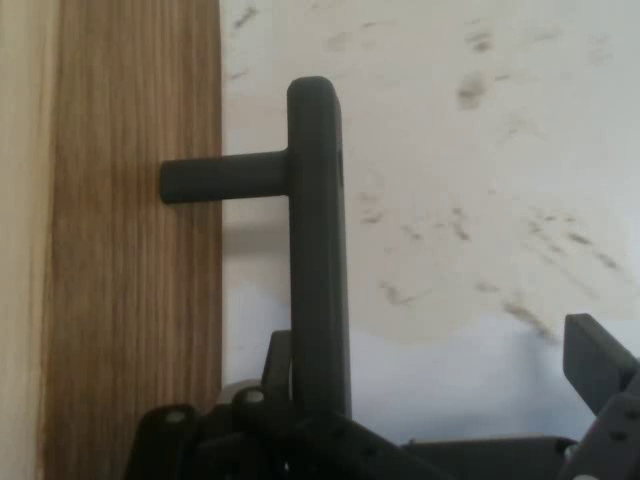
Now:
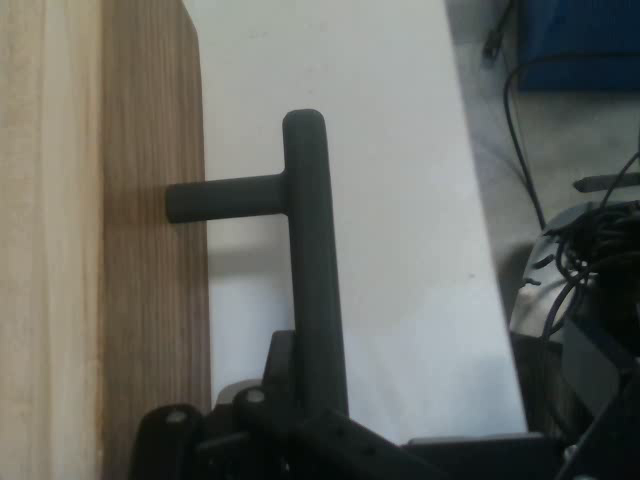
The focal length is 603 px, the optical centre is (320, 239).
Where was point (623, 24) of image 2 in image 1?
out of view
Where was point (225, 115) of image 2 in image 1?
out of view
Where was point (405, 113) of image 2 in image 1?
out of view
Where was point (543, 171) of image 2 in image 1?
out of view
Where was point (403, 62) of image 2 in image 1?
out of view
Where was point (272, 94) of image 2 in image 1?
out of view
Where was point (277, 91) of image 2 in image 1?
out of view
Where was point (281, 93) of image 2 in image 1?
out of view
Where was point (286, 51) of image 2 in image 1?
out of view
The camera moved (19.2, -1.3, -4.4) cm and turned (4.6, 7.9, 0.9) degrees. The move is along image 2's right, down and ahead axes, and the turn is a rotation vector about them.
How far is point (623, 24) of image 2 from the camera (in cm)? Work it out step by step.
In image 1: out of view, so can't triangulate
Depth by eye ~ 80.7 cm
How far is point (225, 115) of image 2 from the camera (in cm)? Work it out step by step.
In image 1: out of view, so can't triangulate
Depth by eye ~ 29.0 cm
